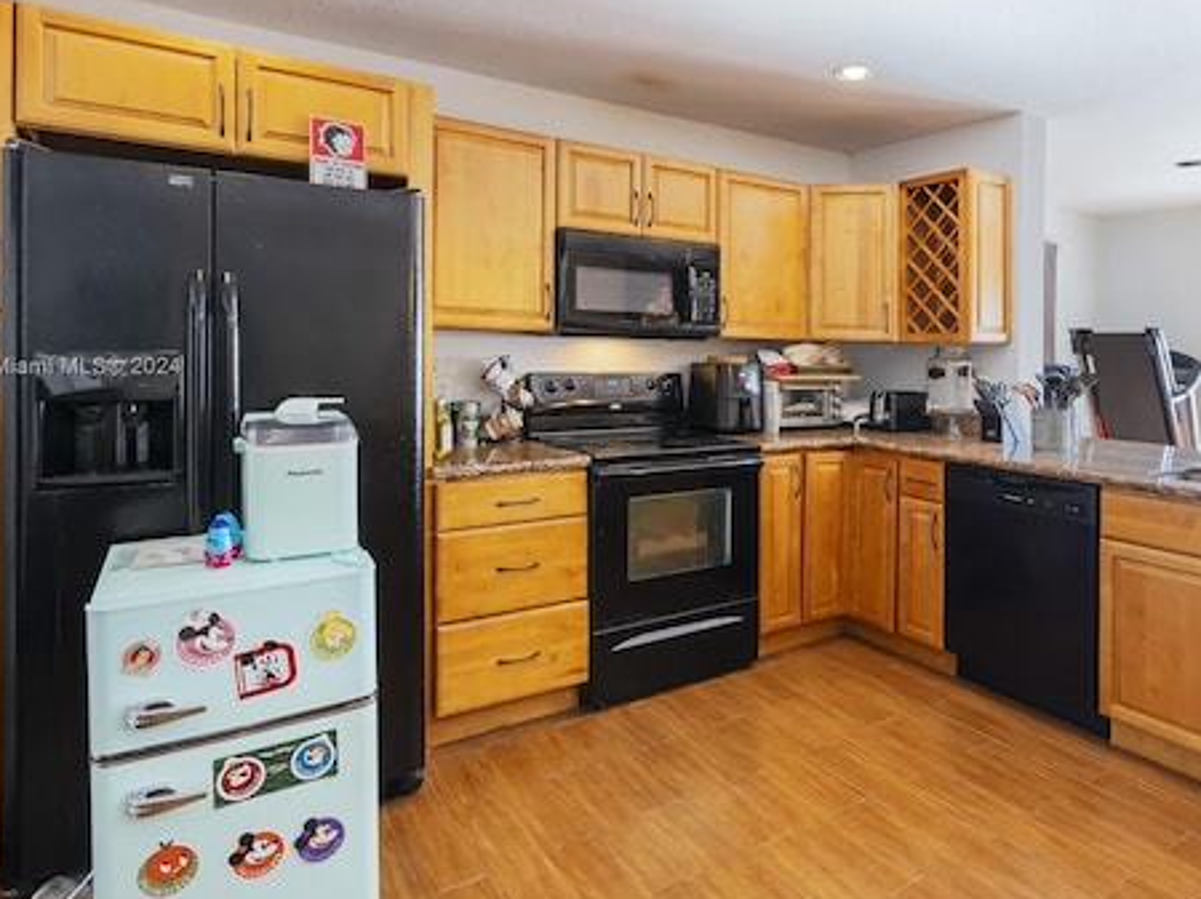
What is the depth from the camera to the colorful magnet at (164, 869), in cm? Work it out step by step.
Opposite edges: (137, 870), (198, 870)
Real size parallel to the image plane ≈ 11.5 cm
Size in pixels = 198 − 137 = 61 px
Focal length ≈ 780 px
Depth = focal length × real size ÷ size in pixels = 780 × 11.5 ÷ 61 = 147.0 cm
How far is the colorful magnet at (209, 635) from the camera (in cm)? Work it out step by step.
Opposite edges: (175, 640), (236, 640)
Real size parallel to the image plane ≈ 12.0 cm
Size in pixels = 236 − 175 = 61 px
Depth = focal length × real size ÷ size in pixels = 780 × 12.0 ÷ 61 = 153.4 cm
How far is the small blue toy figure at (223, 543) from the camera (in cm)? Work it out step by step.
Opposite edges: (222, 512), (222, 568)
Real size parallel to the image plane ≈ 12.0 cm
Size in pixels = 568 − 512 = 56 px
Depth = focal length × real size ÷ size in pixels = 780 × 12.0 ÷ 56 = 167.1 cm
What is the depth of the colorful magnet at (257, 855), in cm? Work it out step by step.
Opposite edges: (229, 854), (285, 854)
Real size parallel to the image plane ≈ 11.3 cm
Size in pixels = 285 − 229 = 56 px
Depth = focal length × real size ÷ size in pixels = 780 × 11.3 ÷ 56 = 157.4 cm
